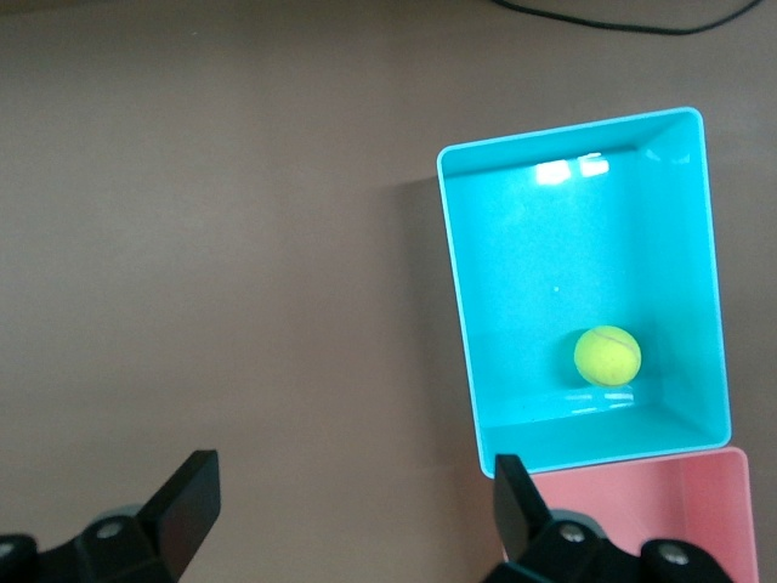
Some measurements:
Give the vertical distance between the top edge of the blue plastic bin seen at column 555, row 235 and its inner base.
9 cm
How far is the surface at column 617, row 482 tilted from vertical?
89 degrees
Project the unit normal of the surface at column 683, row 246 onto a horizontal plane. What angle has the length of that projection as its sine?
86 degrees
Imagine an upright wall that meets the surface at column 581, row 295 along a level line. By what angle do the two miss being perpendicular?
0 degrees
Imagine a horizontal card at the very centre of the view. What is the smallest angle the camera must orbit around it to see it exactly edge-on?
84 degrees
